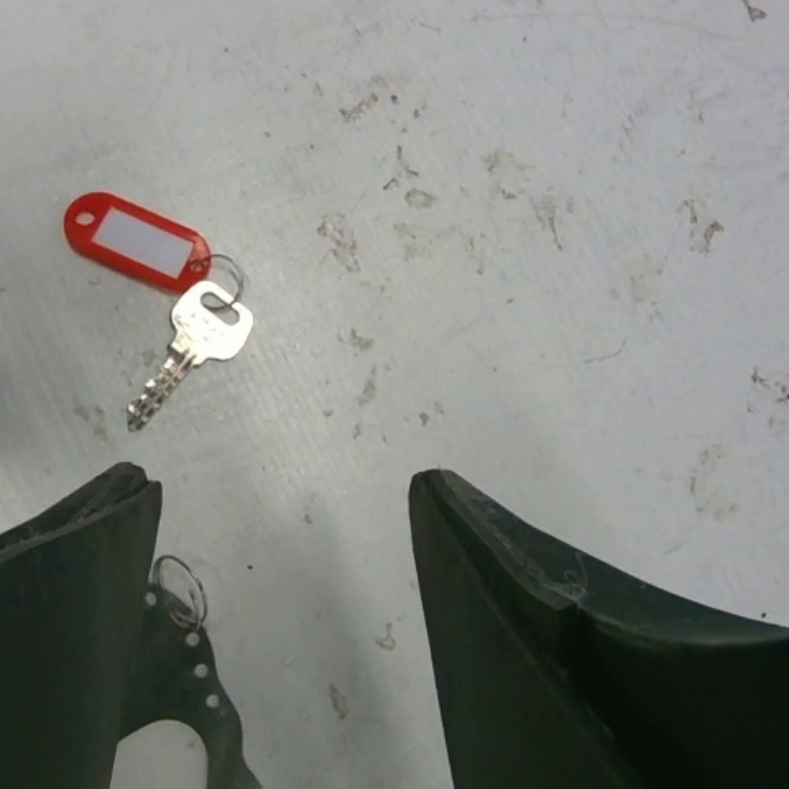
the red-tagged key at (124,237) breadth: 2.3 centimeters.
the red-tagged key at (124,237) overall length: 4.9 centimeters.
